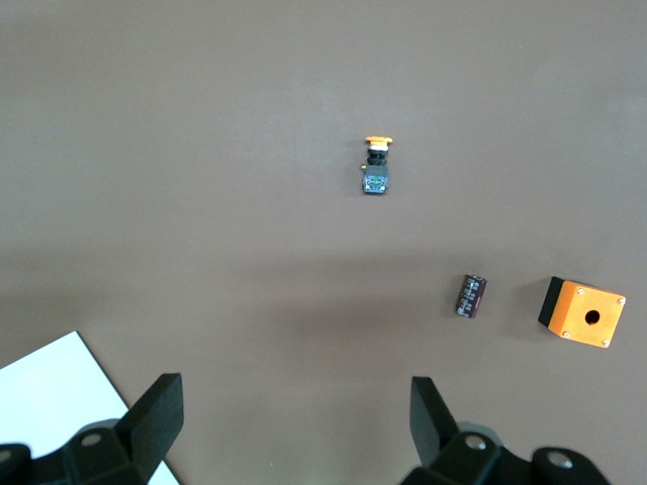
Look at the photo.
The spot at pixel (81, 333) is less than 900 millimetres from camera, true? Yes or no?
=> yes
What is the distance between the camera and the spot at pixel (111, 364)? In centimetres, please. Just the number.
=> 64.4
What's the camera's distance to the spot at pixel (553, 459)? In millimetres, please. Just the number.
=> 96
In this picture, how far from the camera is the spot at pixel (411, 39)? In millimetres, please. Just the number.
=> 554
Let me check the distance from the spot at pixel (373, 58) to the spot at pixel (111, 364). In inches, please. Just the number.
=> 25.0
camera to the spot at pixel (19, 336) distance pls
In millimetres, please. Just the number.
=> 641
